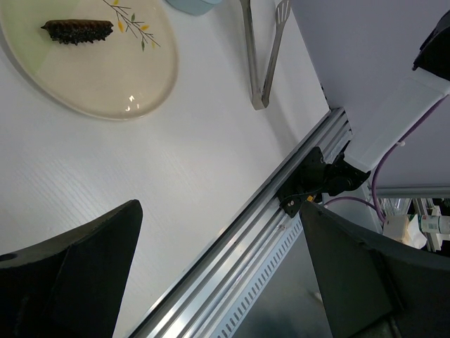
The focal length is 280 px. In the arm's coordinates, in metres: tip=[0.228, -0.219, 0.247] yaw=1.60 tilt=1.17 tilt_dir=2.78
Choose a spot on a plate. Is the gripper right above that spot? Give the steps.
Plate: pixel (117, 77)
Spot straight below the gripper: (91, 208)
Gap right in the image: about 0.016 m
Gap up in the image: about 0.167 m
Image right, in the arm's axes = (cos(yaw), sin(yaw)) = (cos(1.60), sin(1.60)) = (-0.029, 1.000)
Image up, in the arm's axes = (-sin(yaw), cos(yaw)) = (-1.000, -0.029)
Move = gap right * image right + gap up * image up = 0.016 * (-0.029, 1.000) + 0.167 * (-1.000, -0.029) = (-0.167, 0.011) m
Target = tip + move = (0.228, -0.219) + (-0.167, 0.011) = (0.061, -0.208) m
Distance to move = sqrt((-0.167)^2 + 0.011^2) = 0.167 m
Lined up (within 0.02 m)? 0.167 >= 0.02, so no
